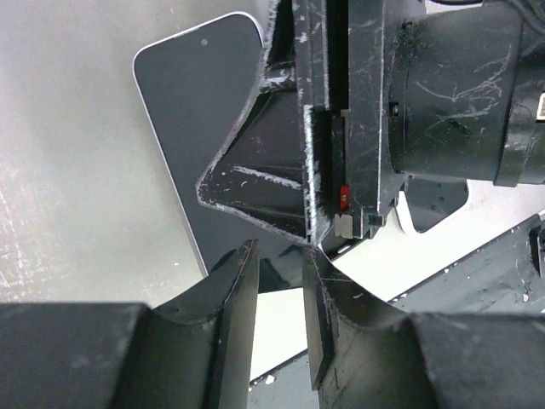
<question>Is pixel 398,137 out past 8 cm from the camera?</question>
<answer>yes</answer>
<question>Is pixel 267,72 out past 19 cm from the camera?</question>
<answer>no</answer>
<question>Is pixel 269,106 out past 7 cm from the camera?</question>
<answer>yes</answer>
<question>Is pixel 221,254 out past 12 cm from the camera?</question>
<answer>yes</answer>
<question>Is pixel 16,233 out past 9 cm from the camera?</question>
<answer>yes</answer>
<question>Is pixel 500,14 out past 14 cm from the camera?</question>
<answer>no</answer>
